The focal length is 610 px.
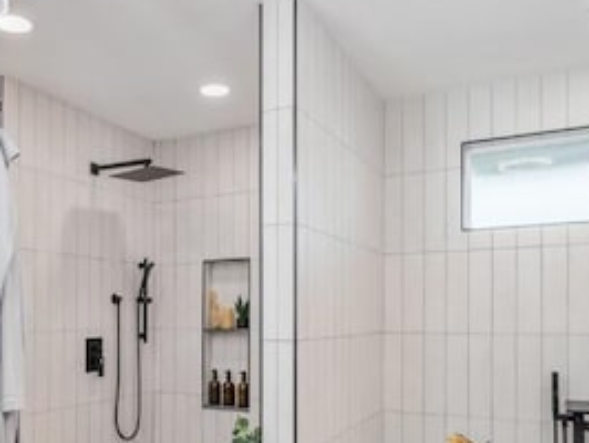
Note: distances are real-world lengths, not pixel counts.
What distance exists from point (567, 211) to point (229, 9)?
6.15 ft

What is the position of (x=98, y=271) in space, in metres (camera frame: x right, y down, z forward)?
(-1.15, 0.29, 3.39)

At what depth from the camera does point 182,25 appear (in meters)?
2.56

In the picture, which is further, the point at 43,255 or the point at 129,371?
the point at 129,371

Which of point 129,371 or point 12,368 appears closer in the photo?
point 12,368

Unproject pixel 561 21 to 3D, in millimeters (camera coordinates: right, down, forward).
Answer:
(1005, -746, 2754)

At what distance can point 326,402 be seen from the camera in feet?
7.97

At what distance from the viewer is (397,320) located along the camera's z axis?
11.0ft

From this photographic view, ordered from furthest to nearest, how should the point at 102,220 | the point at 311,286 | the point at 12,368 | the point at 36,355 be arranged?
the point at 102,220 → the point at 36,355 → the point at 311,286 → the point at 12,368

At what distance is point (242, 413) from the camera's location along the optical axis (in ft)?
11.3

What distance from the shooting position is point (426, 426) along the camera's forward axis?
3189mm

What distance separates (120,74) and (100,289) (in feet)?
3.95

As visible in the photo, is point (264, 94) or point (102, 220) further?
point (102, 220)

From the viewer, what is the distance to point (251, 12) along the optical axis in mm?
2509

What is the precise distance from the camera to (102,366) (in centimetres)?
329

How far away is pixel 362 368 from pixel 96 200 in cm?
175

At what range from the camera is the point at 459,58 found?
121 inches

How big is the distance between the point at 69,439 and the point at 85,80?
6.06 feet

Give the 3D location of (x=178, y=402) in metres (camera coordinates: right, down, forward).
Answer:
(-0.74, 1.14, 3.60)

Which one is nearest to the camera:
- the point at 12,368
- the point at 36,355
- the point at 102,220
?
the point at 12,368

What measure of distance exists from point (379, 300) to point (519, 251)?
70 cm

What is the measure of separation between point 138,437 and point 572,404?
7.64ft

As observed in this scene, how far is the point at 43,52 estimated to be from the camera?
2676mm
